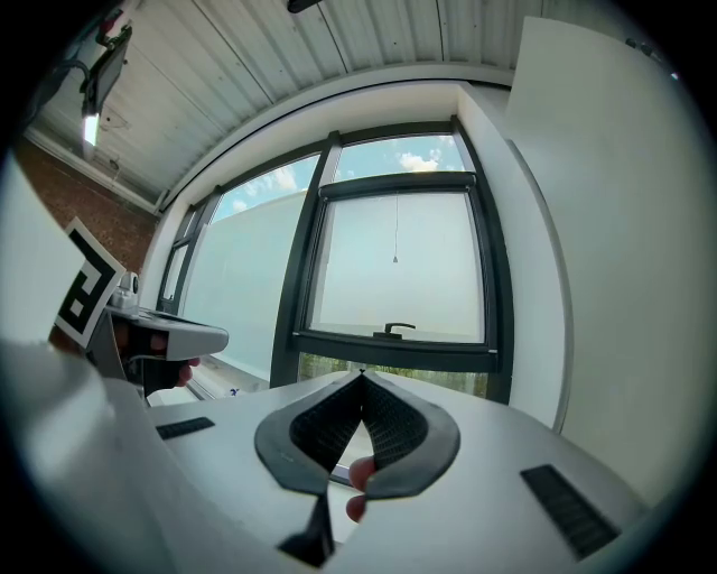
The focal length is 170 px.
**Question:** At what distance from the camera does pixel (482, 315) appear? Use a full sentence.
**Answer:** Relative to the camera, pixel (482, 315) sits at a depth of 58.6 cm.

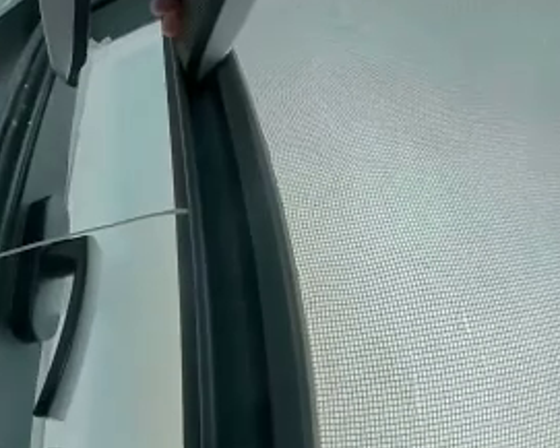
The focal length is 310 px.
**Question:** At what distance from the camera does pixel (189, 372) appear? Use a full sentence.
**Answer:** Relative to the camera, pixel (189, 372) sits at a depth of 9.1 cm.

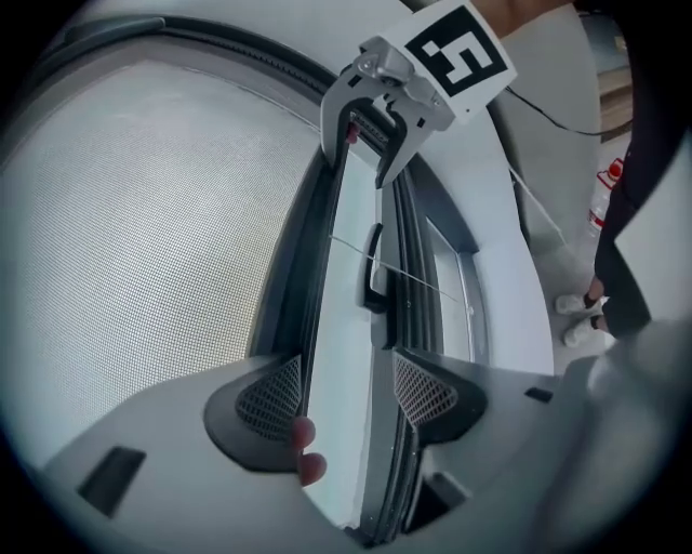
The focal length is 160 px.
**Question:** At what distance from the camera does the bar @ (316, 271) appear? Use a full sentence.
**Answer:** Relative to the camera, the bar @ (316, 271) sits at a depth of 11.2 cm.

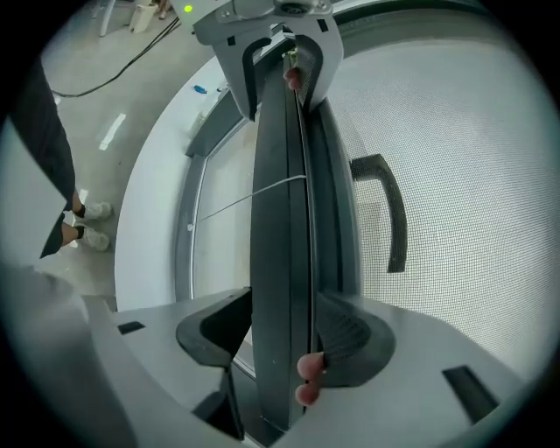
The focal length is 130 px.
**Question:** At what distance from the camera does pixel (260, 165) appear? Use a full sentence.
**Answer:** Relative to the camera, pixel (260, 165) sits at a depth of 16.9 cm.

